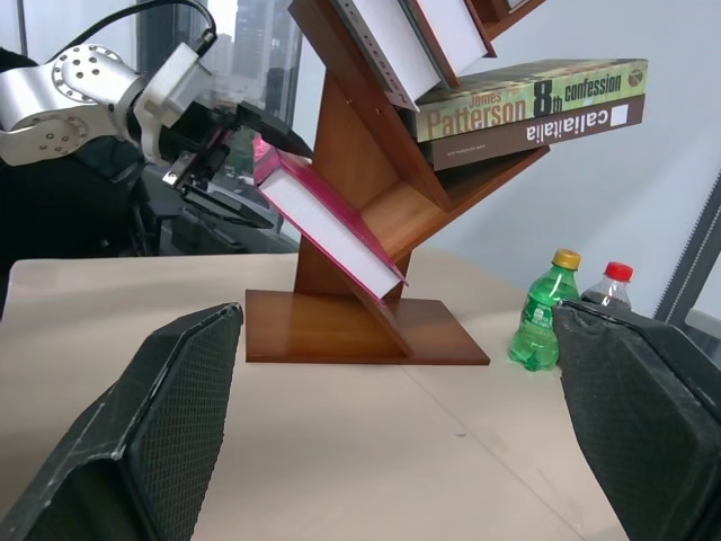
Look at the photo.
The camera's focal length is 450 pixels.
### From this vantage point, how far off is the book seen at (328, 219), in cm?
42.0 cm

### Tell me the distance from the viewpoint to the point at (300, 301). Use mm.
612 mm

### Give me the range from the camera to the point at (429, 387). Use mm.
496 mm

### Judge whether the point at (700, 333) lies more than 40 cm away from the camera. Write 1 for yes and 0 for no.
1

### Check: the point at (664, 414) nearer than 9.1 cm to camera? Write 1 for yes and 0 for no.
1

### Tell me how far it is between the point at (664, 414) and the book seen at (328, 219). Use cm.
37.0 cm

